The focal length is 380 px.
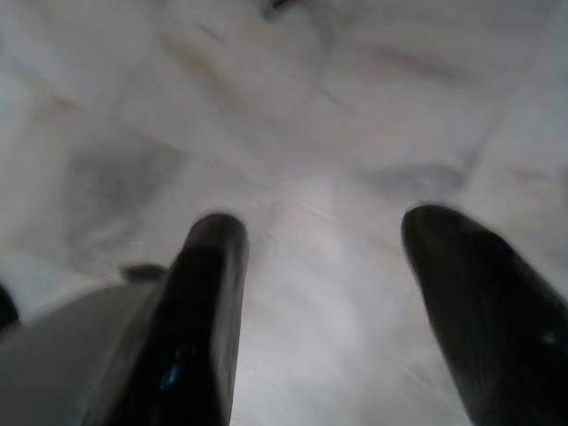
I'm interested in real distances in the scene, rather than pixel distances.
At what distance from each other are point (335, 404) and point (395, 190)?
1.213 feet

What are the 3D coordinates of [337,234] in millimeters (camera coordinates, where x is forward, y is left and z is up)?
(619, -90, -36)

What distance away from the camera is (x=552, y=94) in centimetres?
84.4

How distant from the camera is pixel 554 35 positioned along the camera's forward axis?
0.859m

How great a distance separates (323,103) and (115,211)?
1.292 feet

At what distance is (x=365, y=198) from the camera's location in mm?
633

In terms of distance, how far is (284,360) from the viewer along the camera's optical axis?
0.598m

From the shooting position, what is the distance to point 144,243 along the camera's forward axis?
0.600 meters

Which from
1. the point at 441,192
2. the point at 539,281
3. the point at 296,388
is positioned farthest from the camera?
the point at 441,192

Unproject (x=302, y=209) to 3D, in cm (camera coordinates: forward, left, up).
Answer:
(61.7, -3.1, 0.5)

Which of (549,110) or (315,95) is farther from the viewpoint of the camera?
(549,110)

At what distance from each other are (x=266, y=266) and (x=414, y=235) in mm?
520

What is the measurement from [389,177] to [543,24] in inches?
23.55

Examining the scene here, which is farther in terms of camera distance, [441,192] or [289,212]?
[441,192]

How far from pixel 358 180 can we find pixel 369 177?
0.072 ft

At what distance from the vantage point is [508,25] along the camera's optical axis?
2.804 ft

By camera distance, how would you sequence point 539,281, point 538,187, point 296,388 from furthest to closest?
point 538,187, point 296,388, point 539,281

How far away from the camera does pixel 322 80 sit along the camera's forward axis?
0.660 meters

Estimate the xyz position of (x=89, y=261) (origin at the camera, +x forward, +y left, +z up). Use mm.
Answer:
(594, 313, -79)

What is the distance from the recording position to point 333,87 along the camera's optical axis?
26.32 inches

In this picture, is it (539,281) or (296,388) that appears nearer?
(539,281)

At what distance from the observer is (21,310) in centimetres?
58.7

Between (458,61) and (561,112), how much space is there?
0.261 metres
